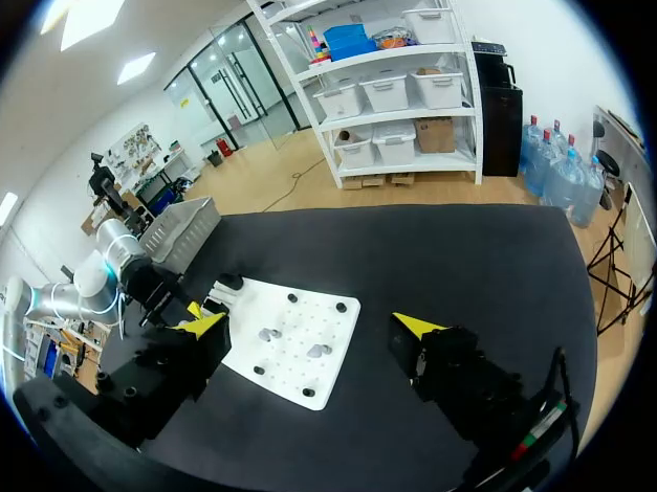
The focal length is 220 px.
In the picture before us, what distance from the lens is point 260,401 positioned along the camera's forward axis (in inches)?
9.34

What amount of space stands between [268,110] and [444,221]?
3.777 metres

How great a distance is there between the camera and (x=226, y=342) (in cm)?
9.5

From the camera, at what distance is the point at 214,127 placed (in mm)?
3694

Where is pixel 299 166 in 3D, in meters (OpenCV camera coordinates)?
(-0.327, -0.896, 2.386)

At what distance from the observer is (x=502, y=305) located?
0.694 ft

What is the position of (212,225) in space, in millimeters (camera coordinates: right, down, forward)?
(-332, -57, 572)

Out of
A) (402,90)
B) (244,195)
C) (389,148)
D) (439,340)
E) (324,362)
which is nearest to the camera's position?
(439,340)

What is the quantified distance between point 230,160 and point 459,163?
12.403 feet

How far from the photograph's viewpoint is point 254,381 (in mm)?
256

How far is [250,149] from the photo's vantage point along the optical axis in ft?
11.863

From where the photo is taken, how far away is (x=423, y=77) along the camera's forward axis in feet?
2.873

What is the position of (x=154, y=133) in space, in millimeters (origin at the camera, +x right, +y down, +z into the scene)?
(-3561, -2319, 3064)

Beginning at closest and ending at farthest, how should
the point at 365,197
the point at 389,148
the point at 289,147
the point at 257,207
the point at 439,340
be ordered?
the point at 439,340 → the point at 389,148 → the point at 365,197 → the point at 257,207 → the point at 289,147

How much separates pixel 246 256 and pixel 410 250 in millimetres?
319

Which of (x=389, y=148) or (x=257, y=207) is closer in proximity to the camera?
(x=389, y=148)

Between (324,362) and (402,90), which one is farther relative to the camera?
(402,90)

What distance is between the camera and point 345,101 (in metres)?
1.233

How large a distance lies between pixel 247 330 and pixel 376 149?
161.7cm

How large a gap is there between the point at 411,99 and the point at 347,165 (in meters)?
0.734

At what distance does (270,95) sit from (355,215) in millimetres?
3586

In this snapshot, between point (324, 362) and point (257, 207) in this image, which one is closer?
point (324, 362)

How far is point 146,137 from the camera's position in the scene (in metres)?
2.917
